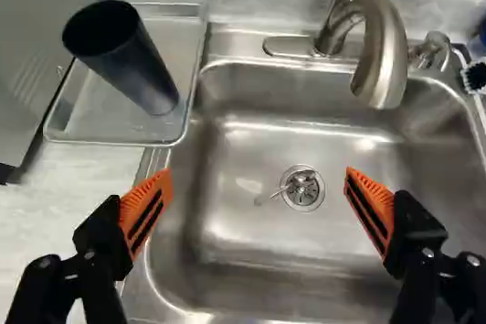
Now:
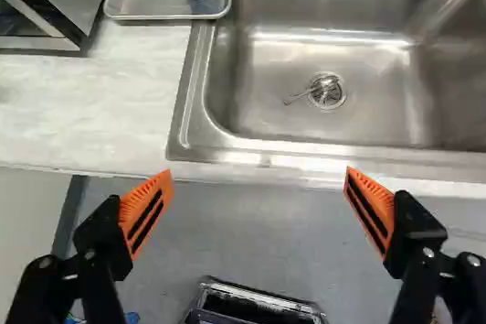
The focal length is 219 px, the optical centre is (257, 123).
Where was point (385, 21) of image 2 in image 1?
[364, 117]
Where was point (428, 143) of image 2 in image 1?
hidden
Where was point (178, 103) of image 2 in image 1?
hidden
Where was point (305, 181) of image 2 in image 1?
out of view
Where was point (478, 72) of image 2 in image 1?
[461, 199]
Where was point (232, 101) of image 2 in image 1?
[196, 206]
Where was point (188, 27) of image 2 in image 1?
[140, 150]
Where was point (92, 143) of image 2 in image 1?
hidden
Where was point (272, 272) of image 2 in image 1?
out of view
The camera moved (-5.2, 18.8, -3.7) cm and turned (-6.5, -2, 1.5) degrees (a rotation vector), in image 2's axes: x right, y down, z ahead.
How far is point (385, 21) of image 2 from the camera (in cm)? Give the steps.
Same point in image 1: (364, 117)
Lens distortion: small
With the camera's turn undone = (364, 117) rotated by (6.5, 2, -1.5) degrees = (374, 89)
Parallax in y = 89 - 21 = 68 px
Pixels from centre = 89 - 123 = -34 px
Depth = (focal length × move down - pixels from centre × move ahead) / parallax = (219 × 18.8 - (-34) × (-3.7)) / 68 = (4117.2 - 125.8) / 68 = 3991.4 / 68 = 58.7 cm
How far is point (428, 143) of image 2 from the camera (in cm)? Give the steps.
Same point in image 1: hidden, so can't triangulate
Depth by eye ≈ 52.2 cm
